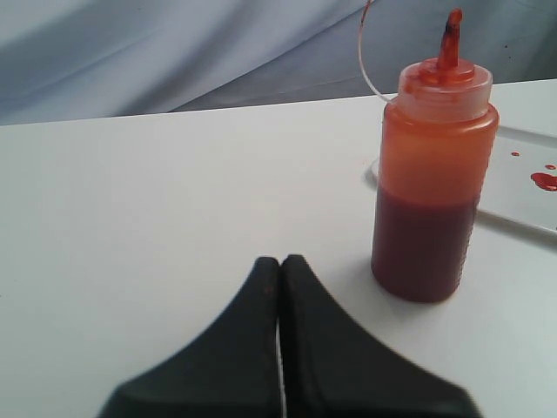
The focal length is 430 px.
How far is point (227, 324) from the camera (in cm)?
8.5
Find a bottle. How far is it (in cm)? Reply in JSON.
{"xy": [432, 186], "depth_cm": 28.6}
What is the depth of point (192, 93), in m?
1.169
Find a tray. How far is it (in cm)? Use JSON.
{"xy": [522, 200], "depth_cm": 45.1}
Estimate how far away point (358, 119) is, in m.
0.628
